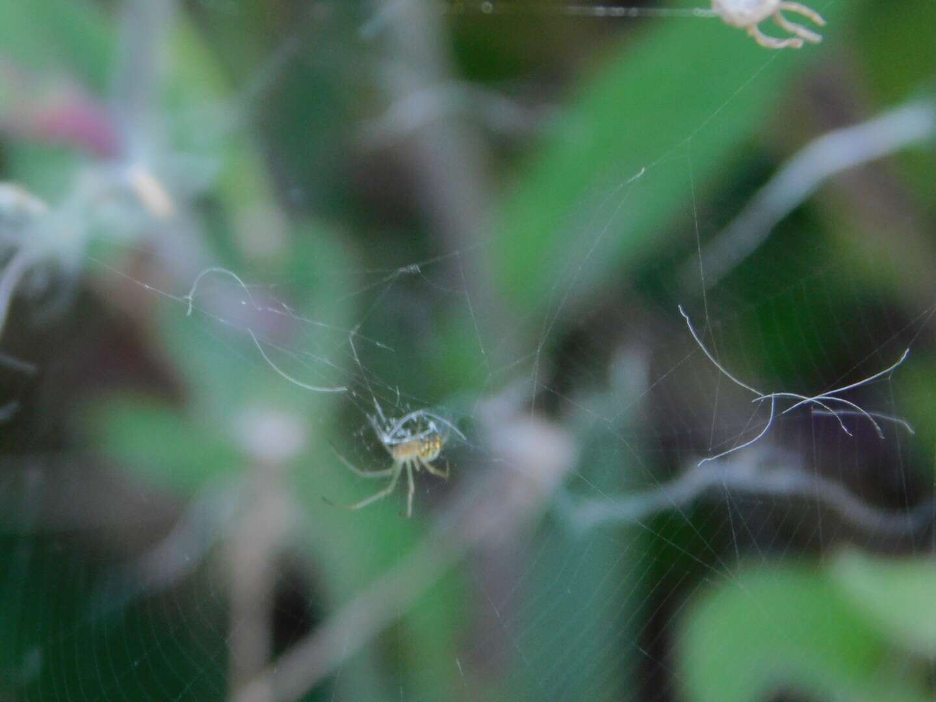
[request] will need to grip the spider near <405, 452>, how wide is it
Use centimeters. Just the number.
[reply] 0.7
